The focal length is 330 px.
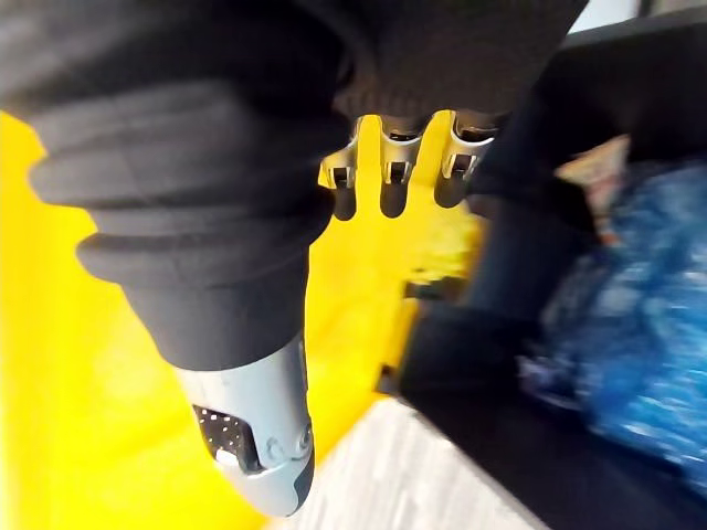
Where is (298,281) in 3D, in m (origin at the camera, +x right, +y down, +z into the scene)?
(-0.009, 0.001, 0.064)

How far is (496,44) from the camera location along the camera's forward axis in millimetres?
65

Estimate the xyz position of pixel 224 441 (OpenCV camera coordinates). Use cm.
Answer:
(-2.4, 3.3, 6.6)

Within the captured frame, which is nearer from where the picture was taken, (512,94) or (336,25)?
(336,25)

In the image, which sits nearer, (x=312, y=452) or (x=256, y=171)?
(x=256, y=171)

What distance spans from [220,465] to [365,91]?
0.272ft

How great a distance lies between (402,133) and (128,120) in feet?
0.339

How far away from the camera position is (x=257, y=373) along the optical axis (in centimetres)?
6.3

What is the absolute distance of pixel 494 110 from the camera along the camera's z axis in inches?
3.49

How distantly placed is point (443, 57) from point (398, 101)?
14 mm

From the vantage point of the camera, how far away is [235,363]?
6.1cm

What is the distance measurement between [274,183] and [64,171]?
0.030 m

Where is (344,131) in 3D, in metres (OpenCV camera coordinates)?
(0.000, -0.027, 0.062)

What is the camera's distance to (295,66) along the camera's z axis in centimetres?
4.9

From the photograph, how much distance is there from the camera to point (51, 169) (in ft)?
0.159

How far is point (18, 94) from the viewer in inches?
1.68

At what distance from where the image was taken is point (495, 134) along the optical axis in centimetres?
10.8

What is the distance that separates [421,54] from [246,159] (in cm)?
4.4

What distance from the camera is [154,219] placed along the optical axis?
5.1cm

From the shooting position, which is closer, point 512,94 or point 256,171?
point 256,171
